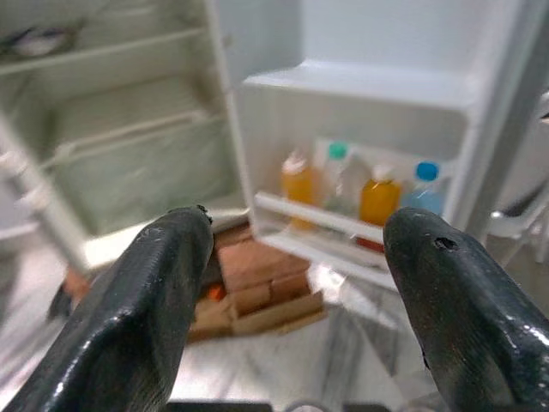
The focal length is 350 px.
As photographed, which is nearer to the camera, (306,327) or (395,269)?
(395,269)

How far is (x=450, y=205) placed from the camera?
0.454m

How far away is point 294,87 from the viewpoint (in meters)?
0.464

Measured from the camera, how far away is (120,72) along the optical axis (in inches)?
32.47

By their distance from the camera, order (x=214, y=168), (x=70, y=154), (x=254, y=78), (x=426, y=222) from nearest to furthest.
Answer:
(x=426, y=222) < (x=254, y=78) < (x=70, y=154) < (x=214, y=168)

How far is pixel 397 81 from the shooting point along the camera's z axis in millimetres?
420

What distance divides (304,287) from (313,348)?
5.61 inches

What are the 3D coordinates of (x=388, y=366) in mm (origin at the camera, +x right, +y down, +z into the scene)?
(249, 361, 784)

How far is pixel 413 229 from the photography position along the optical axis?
0.088 m

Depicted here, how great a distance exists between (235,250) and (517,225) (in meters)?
0.561

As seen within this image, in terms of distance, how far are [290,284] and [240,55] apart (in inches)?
21.43

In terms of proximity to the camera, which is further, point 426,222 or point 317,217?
point 317,217

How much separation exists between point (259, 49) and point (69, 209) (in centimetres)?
55.5

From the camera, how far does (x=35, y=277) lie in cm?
106.7

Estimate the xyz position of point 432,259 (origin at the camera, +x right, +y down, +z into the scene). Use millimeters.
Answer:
(33, 12, 75)

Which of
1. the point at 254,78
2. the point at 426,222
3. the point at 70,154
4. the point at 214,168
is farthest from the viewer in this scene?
the point at 214,168

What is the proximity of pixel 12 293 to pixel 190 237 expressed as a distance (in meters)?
1.243

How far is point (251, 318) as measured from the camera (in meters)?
0.838

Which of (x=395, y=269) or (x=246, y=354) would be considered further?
(x=246, y=354)

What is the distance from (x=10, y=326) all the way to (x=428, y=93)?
1.142m

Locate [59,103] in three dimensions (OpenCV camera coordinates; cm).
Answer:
(-51.3, -24.1, 81.5)

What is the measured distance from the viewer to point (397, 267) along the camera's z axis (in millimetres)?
95

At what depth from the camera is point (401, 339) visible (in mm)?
824
